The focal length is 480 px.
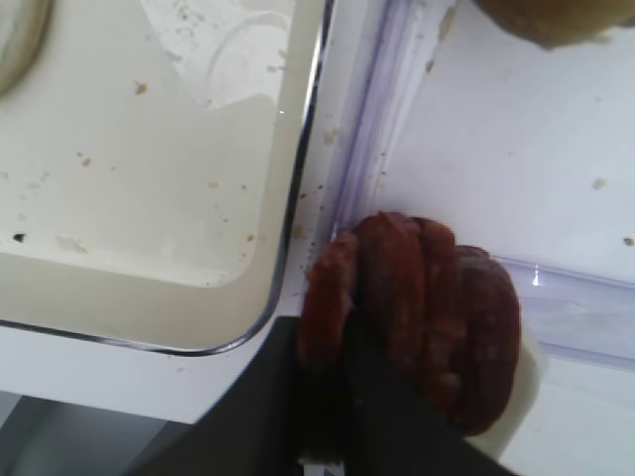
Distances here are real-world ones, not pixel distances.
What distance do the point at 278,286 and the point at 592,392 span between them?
0.448 ft

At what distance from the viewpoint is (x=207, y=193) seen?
159 millimetres

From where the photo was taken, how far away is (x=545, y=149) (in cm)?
15.1

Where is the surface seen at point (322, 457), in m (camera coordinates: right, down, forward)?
(0.001, 0.047, 0.097)

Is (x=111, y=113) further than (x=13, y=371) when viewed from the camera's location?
No

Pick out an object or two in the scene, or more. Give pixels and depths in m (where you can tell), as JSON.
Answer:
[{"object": "clear holder", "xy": [586, 308]}, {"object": "tray", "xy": [150, 297], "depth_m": 0.168}]

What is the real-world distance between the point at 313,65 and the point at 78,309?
0.356 feet

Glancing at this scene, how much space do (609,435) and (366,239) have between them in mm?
159

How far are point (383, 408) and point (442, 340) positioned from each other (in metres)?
0.032

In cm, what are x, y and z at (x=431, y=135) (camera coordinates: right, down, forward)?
(3.4, -2.7, 15.0)

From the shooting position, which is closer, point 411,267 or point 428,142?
point 411,267

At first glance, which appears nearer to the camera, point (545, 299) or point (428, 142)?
point (428, 142)

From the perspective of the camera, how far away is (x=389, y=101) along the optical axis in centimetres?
14.6

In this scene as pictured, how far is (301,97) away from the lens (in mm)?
144

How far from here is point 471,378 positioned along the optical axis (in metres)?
0.108

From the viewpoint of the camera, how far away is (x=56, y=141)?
152 millimetres

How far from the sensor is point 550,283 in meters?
0.171

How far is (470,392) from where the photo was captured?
0.108 metres
